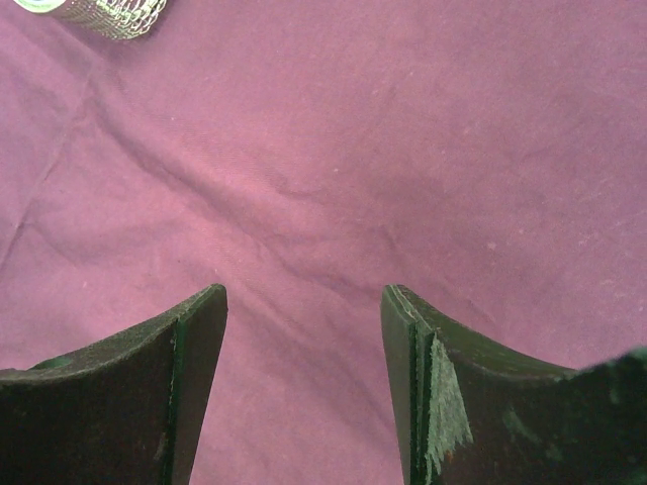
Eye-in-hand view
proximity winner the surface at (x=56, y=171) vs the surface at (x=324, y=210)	the surface at (x=324, y=210)
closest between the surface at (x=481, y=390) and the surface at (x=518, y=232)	the surface at (x=481, y=390)
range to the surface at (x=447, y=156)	0.218 m
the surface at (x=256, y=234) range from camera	0.251 m
